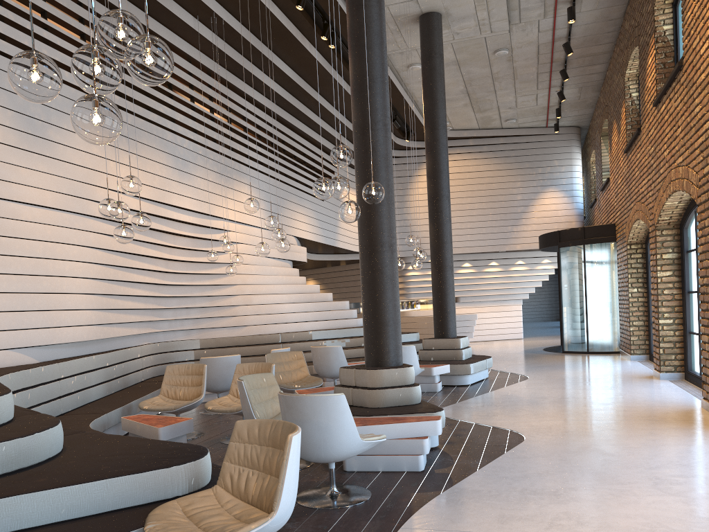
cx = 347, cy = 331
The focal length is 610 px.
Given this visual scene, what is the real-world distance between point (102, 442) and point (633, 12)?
10.4m

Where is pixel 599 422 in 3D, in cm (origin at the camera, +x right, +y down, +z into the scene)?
(255, 92, 616)

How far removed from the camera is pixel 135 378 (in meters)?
8.63

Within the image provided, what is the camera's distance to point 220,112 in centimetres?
1027

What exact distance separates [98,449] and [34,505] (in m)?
0.78

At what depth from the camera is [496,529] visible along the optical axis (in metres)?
3.46

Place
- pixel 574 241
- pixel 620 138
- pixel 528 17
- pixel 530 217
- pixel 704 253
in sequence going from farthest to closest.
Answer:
pixel 530 217
pixel 574 241
pixel 620 138
pixel 528 17
pixel 704 253

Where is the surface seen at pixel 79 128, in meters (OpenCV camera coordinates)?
(-0.90, -0.69, 2.06)

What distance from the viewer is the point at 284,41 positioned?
33.3 ft

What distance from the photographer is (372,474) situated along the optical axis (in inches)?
188

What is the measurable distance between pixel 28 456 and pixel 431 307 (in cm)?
1676

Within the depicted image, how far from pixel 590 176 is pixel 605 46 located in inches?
251

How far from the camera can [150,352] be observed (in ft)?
31.0

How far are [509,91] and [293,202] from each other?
585 centimetres

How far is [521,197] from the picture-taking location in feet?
58.0

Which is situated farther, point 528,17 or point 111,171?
point 528,17

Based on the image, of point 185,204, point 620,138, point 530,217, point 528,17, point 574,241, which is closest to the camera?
point 185,204

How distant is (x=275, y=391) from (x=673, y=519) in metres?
3.24

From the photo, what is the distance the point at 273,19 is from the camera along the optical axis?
30.7ft

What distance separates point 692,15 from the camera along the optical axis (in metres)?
6.46

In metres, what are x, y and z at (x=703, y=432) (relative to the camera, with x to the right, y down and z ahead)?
(3.22, 0.91, 5.51)

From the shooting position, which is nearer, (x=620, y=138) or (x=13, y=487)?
(x=13, y=487)

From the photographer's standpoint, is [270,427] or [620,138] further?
[620,138]
